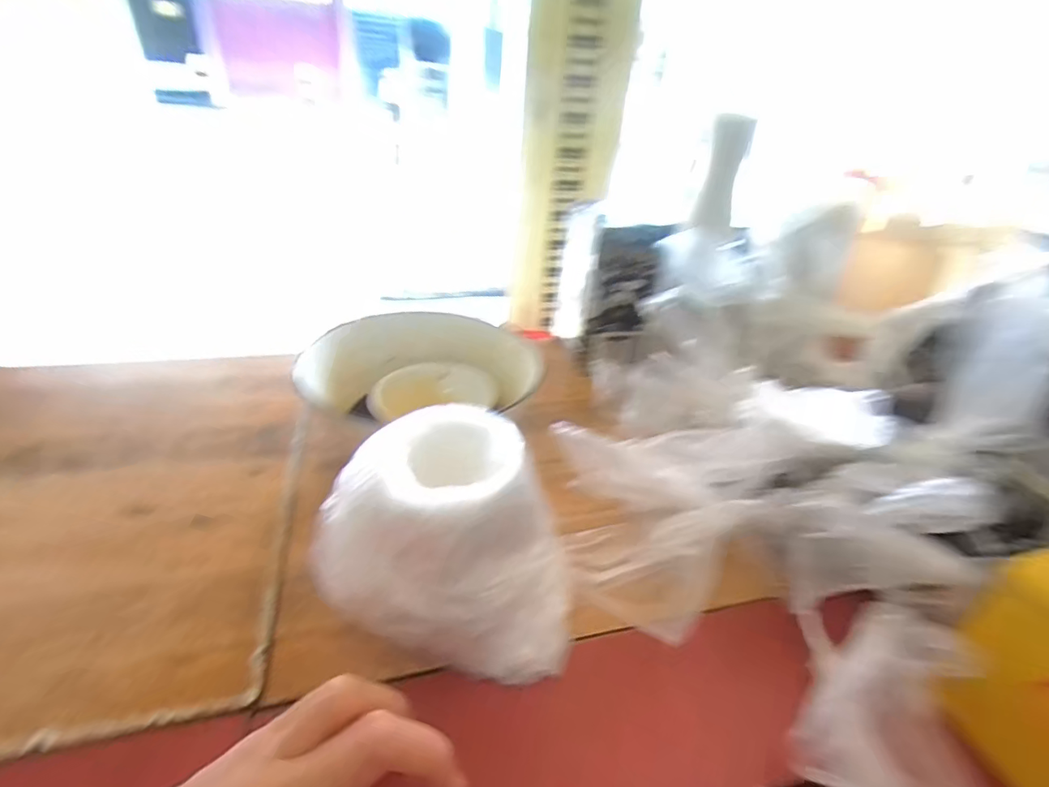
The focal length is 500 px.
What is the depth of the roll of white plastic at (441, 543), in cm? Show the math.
Opposite edges: (466, 404), (466, 673)
True span: about 15.8 cm
Span in pixels = 673 - 404 = 269 px
Distance from the camera = focal length * true span / span in pixels = 500 * 15.8 / 269 = 29.4 cm
